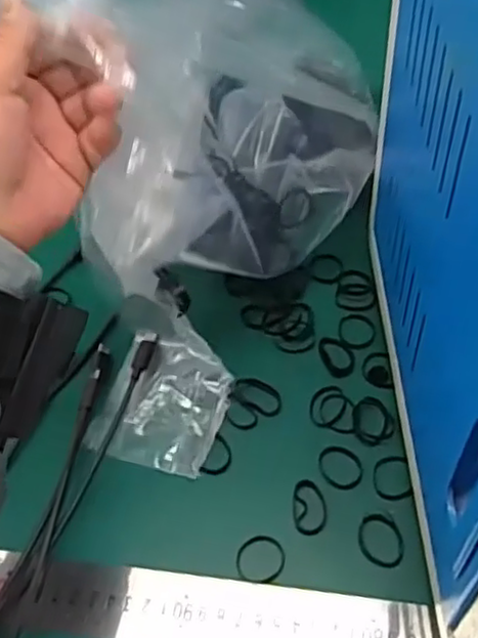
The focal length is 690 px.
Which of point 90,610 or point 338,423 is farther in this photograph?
point 338,423

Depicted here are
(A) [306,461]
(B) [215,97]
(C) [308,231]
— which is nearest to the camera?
(A) [306,461]

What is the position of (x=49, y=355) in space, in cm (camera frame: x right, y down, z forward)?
(-9.3, 1.8, 34.8)

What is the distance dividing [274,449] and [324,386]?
0.176ft

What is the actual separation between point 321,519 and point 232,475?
0.191 ft

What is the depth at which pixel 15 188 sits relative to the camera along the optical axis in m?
0.308

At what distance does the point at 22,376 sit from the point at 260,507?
15.5 centimetres

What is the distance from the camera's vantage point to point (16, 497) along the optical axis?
0.433m

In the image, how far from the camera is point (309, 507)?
397 millimetres

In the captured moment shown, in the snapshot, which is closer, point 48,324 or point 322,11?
point 48,324

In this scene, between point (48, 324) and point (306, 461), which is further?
point (306, 461)

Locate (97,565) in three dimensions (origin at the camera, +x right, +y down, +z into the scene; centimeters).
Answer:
(-7.7, 13.6, 38.9)

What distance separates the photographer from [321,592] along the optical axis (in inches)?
14.59

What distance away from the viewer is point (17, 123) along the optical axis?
30.3 centimetres

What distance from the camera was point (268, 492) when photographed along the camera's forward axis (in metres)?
0.403

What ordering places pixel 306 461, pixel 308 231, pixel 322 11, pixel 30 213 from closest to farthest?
pixel 30 213
pixel 306 461
pixel 308 231
pixel 322 11

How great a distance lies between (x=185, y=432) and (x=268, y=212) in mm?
162

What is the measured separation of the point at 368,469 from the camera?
40.9 centimetres

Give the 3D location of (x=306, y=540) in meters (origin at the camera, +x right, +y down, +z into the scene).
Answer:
(0.038, 0.123, 0.386)

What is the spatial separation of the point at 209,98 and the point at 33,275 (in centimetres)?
25.8

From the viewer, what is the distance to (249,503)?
0.401m

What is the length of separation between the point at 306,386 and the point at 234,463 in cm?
6.9

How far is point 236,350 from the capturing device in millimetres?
467
